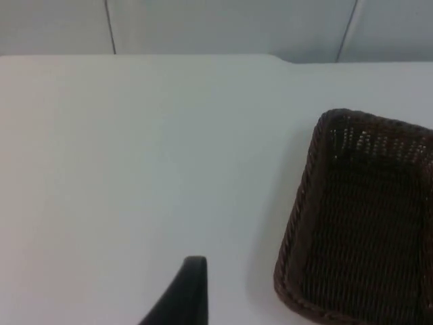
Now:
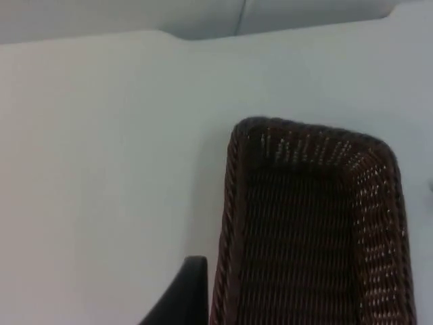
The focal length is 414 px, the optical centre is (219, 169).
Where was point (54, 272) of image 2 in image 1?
[165, 202]
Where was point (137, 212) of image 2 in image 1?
[233, 174]
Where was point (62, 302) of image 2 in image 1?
[167, 224]
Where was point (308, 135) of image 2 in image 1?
[387, 129]
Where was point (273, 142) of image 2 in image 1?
[355, 134]
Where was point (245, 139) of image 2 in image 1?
[329, 123]
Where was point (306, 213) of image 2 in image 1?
[380, 197]
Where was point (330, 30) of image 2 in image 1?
[420, 67]
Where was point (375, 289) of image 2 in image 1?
out of view
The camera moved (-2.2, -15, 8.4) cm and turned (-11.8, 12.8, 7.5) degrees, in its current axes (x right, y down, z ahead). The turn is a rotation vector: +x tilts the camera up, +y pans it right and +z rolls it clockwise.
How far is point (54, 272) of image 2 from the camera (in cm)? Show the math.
Same point in image 1: (165, 202)
Lens distortion: small
Without the rotation = (165, 202) rotated by (11.8, -12.8, -7.5) degrees = (65, 129)
Shift in y = 129 − 272 = -143 px
Pixels from centre = 129 − 169 = -40 px
Depth = (focal length × move down − pixels from centre × move ahead) / shift = (414 × (-15) − (-40) × 8.4) / (-143) = (-6210 − (-336)) / (-143) = -5874 / (-143) = 41.1 cm
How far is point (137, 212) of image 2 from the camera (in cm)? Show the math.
Same point in image 1: (233, 174)
Lens distortion: small
Without the rotation = (233, 174) rotated by (11.8, -12.8, -7.5) degrees = (134, 91)
Shift in y = 91 − 212 = -121 px
Pixels from centre = 91 − 169 = -78 px
Depth = (focal length × move down − pixels from centre × move ahead) / shift = (414 × (-15) − (-78) × 8.4) / (-121) = (-6210 − (-655.2)) / (-121) = -5554.8 / (-121) = 45.9 cm
